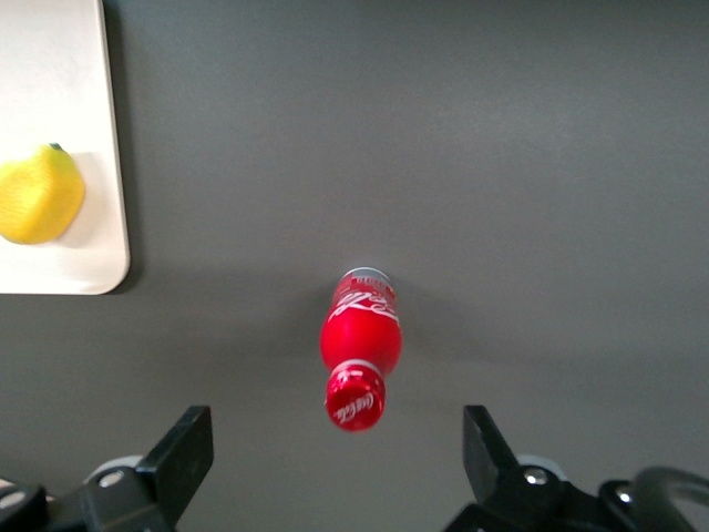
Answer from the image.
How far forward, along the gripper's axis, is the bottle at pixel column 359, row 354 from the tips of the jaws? About 6.5 centimeters.
